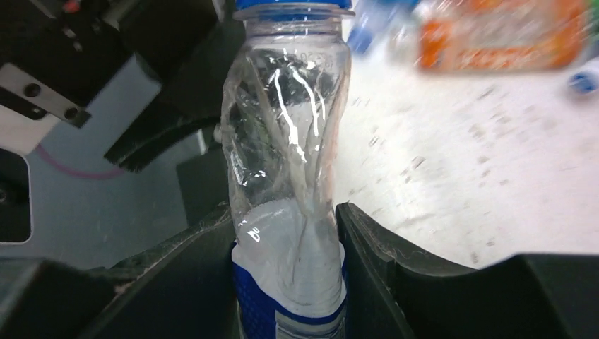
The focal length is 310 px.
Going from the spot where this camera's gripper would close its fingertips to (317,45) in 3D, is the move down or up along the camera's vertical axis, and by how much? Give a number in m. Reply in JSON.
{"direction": "up", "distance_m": 0.053}

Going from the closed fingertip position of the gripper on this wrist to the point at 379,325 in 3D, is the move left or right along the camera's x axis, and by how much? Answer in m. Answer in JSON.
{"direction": "right", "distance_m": 0.023}

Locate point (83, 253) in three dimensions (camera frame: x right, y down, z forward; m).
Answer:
(-0.318, 0.126, 0.452)

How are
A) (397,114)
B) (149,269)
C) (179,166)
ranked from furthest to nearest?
(179,166)
(397,114)
(149,269)

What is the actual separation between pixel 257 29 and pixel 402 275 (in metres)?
0.072

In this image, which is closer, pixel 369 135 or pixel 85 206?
pixel 369 135

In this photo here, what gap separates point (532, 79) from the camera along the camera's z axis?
14.43 inches

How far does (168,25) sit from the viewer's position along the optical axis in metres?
0.139

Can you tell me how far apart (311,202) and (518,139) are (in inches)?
14.43

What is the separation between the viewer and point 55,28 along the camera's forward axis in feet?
0.375

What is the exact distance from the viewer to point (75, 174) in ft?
1.620

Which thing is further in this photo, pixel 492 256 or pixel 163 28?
pixel 492 256

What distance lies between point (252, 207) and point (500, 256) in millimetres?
336

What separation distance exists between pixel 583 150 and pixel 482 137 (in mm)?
100

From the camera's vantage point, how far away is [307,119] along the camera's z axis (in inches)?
3.40

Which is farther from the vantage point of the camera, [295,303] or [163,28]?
[163,28]

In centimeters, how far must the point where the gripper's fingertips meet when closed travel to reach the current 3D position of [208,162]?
31.5

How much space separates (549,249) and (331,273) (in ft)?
1.127

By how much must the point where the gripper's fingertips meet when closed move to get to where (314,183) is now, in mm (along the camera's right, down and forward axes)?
(8, -14, -60)

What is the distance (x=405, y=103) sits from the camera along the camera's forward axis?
397 mm

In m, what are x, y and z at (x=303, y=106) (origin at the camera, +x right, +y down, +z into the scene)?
(0.002, -0.017, 0.086)

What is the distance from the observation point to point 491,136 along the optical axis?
0.360m

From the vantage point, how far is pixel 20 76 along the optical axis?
0.380 ft

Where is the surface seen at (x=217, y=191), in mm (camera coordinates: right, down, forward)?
(-109, 31, 420)

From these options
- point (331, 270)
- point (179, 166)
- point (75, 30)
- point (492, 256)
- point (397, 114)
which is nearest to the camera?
point (331, 270)

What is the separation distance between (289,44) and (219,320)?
0.285 ft

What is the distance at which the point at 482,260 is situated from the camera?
12.87 inches
